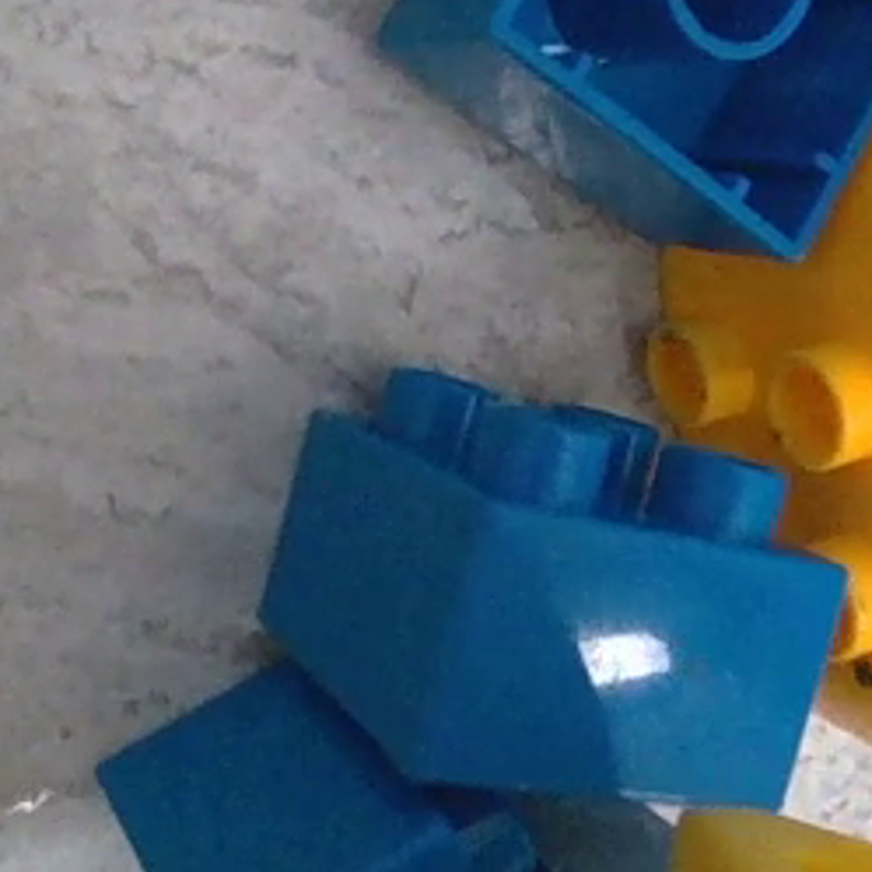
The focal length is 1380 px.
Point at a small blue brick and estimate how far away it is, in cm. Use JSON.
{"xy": [541, 604], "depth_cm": 9.0}
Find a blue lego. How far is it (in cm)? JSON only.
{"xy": [730, 8], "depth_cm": 10.4}
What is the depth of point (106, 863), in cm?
11.7
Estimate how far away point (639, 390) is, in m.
0.127
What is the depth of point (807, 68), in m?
0.107
